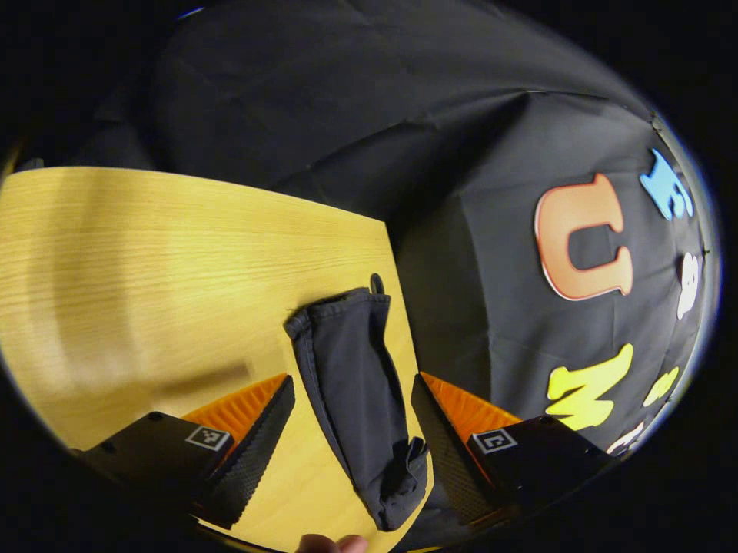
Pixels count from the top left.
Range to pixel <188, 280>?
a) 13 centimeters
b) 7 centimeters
a
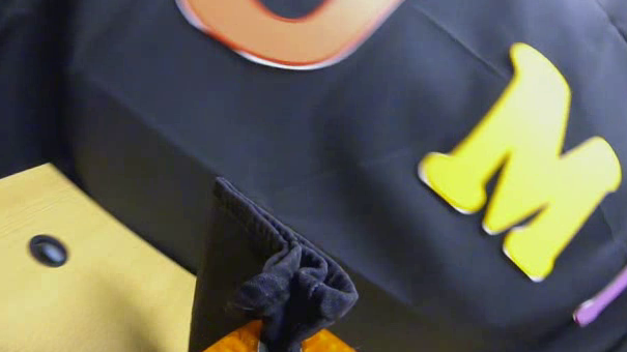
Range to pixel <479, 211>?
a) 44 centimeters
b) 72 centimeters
a
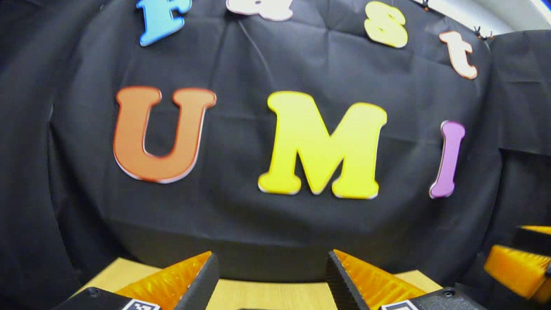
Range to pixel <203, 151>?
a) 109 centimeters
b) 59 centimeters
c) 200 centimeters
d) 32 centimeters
b
